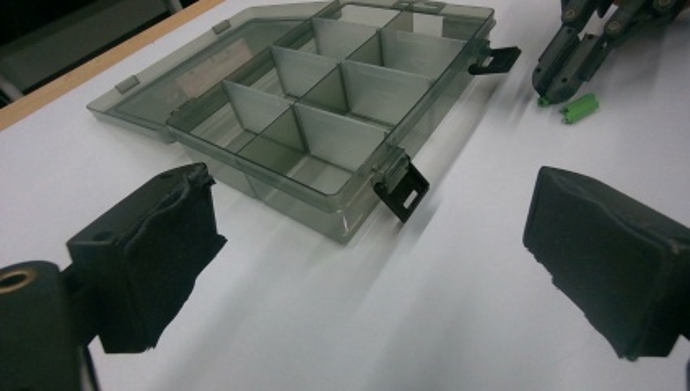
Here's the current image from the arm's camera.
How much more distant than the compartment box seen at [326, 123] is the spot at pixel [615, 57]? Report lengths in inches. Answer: 2.4 inches.
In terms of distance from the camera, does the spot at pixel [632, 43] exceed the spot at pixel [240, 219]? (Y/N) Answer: Y.
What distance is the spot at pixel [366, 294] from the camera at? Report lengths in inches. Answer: 6.6 inches.
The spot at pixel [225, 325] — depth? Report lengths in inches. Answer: 6.6 inches.
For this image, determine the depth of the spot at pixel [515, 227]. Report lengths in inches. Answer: 7.1 inches.
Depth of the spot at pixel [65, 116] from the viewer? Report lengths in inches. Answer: 12.4 inches.
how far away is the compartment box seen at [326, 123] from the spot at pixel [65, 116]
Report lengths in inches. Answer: 10.6 inches.
